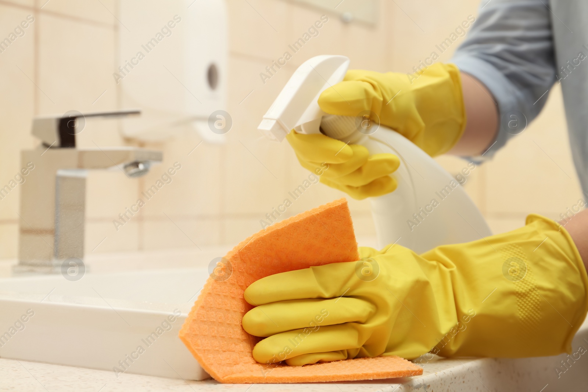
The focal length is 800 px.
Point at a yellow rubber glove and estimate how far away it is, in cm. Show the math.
Location: (395, 111)
Opposite edges: (305, 167), (461, 85)
Size in pixels = √((461 − 305)² + (167 − 85)²) = 176 px
Real size ≈ 15.5 cm
Depth = focal length × real size / size in pixels = 800 × 15.5 / 176 = 70.5 cm
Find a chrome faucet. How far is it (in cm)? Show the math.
Location: (64, 189)
Opposite edges: (25, 271), (101, 112)
Size in pixels = √((101 − 25)² + (271 − 112)²) = 176 px
Real size ≈ 18.0 cm
Depth = focal length × real size / size in pixels = 800 × 18.0 / 176 = 81.8 cm
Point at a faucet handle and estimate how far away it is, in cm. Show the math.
Location: (67, 126)
Opposite edges: (33, 135), (138, 108)
Size in pixels = √((138 − 33)² + (135 − 108)²) = 108 px
Real size ≈ 11.0 cm
Depth = focal length × real size / size in pixels = 800 × 11.0 / 108 = 81.5 cm
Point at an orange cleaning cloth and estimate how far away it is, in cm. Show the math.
Location: (257, 264)
Opposite edges: (209, 373), (352, 223)
Size in pixels = √((352 − 209)² + (373 − 223)²) = 207 px
Real size ≈ 13.4 cm
Depth = focal length × real size / size in pixels = 800 × 13.4 / 207 = 51.8 cm
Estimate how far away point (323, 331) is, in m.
0.528
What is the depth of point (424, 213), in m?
0.656
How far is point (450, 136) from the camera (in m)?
0.786
